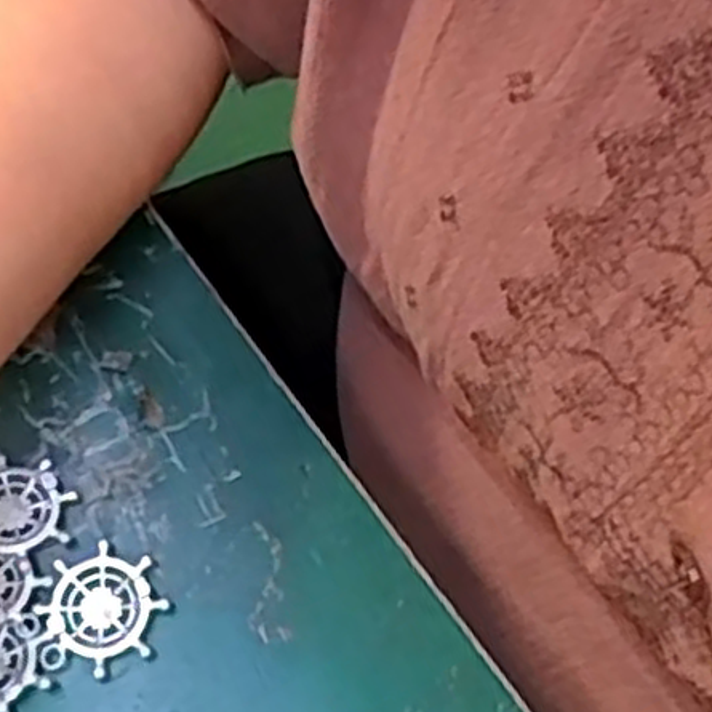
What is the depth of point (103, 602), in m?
0.273
